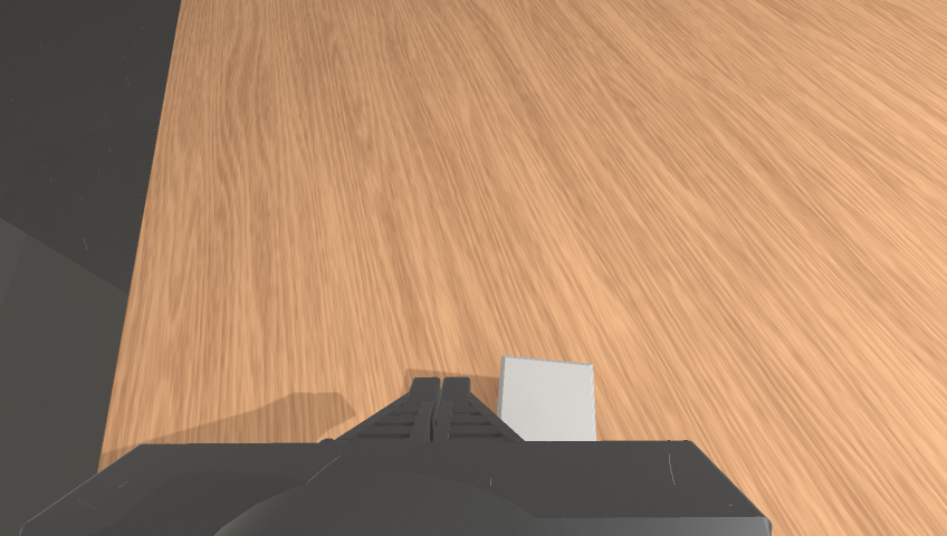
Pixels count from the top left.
Left of the end effector or right of it, where's the cube seen at 547,399? -> Right.
The gripper tips — how far from the surface at 829,134, in centimeters? -> 28 cm.
If I want the fingers aimed exactly at the surface at 945,150, how do I shift them without going forward, in centimeters? -> 29 cm right, 9 cm up.
